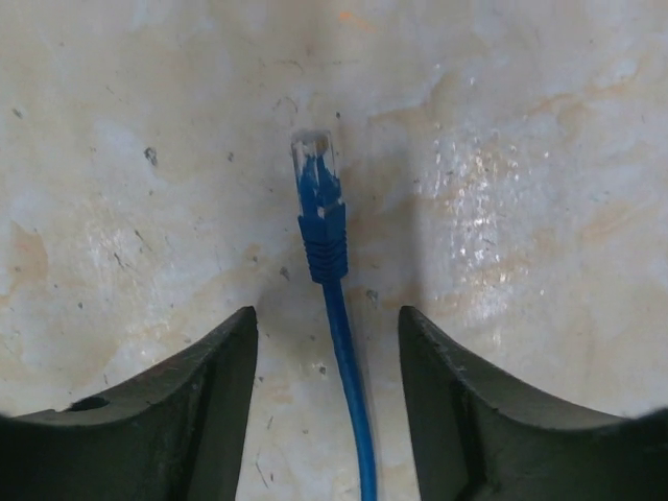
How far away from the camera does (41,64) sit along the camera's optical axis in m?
0.139

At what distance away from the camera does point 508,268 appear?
0.475 feet

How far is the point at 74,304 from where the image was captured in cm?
15.7

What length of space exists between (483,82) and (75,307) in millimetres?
153

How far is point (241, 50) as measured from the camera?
0.442 feet

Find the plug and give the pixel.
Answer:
(317, 193)

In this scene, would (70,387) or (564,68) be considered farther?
(70,387)

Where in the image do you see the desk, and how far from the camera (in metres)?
(577, 157), 0.136 metres

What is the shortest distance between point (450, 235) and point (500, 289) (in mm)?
25

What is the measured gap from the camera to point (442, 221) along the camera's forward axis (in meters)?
0.143

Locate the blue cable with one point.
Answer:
(349, 376)

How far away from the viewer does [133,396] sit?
0.077 meters

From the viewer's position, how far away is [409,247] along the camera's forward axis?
145mm

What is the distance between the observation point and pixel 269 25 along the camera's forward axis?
0.133m

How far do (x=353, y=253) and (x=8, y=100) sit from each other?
11.9 cm

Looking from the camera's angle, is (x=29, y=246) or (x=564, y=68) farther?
(x=29, y=246)

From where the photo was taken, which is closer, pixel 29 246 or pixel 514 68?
pixel 514 68

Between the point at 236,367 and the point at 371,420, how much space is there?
71 millimetres

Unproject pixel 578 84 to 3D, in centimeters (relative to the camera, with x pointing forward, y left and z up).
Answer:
(13.1, -7.2, 4.9)

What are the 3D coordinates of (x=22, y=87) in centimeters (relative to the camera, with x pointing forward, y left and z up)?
(14.1, 9.7, 5.1)
